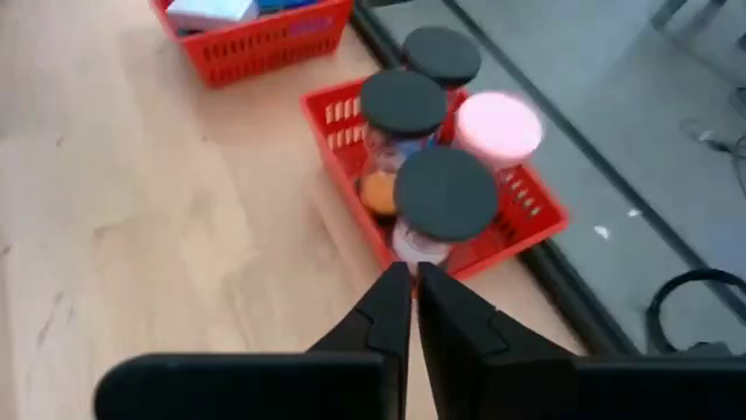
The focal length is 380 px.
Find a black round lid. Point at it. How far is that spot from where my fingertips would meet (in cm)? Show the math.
Where the fingertips would meet: at (412, 277), depth ≈ 10.9 cm
Black round lid: at (444, 187), depth ≈ 16.3 cm
Forward = object depth - fingertip depth = 16.3 - 10.9 = 5.4 cm
Right of the fingertips ≈ 1.9 cm
Down from the fingertips ≈ -3.0 cm
Total distance = sqrt(forward^2 + right^2 + down^2) = sqrt(5.4^2 + 1.9^2 + (-3.0)^2) = 6.5 cm
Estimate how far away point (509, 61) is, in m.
1.635
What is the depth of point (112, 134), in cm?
27.5
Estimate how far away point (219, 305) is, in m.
0.225
